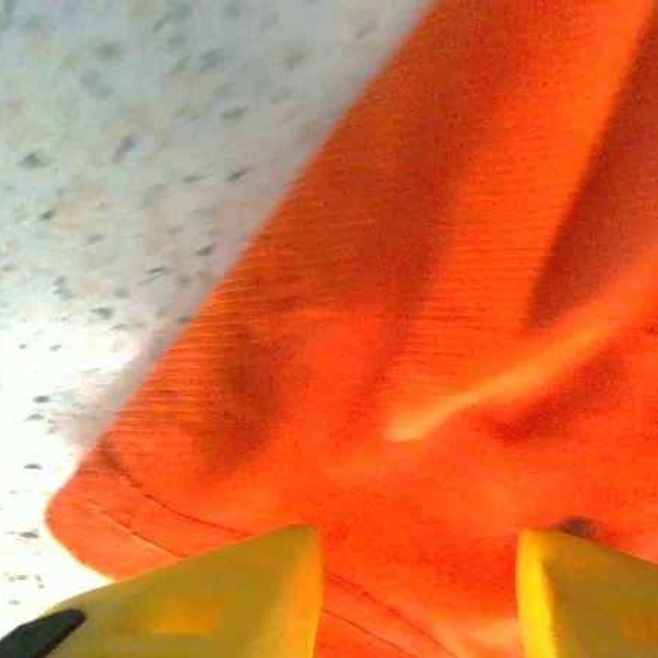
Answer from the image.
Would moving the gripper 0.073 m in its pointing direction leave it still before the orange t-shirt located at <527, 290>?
no

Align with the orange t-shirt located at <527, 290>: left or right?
right

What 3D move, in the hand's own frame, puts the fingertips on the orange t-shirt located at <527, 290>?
right by 0.021 m, up by 0.033 m, forward by 0.036 m

